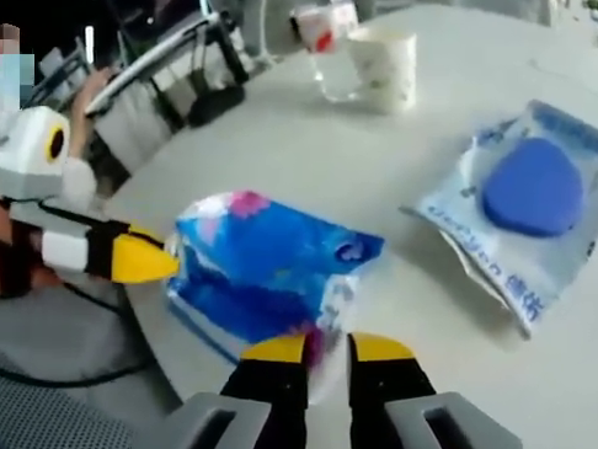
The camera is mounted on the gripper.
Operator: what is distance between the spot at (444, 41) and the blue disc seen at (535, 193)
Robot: 39.8 cm.
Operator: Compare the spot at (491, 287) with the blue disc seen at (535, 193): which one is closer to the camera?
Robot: The spot at (491, 287).
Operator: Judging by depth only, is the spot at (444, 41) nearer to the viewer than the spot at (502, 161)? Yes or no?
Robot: No.
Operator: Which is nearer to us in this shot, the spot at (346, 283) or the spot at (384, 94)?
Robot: The spot at (346, 283).
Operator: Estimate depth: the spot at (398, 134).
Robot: 20.8 cm.
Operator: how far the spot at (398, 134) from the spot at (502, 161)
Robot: 9.5 cm.
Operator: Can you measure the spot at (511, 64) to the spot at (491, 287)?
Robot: 38.0 cm.
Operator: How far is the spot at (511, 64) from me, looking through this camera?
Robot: 23.8 cm.
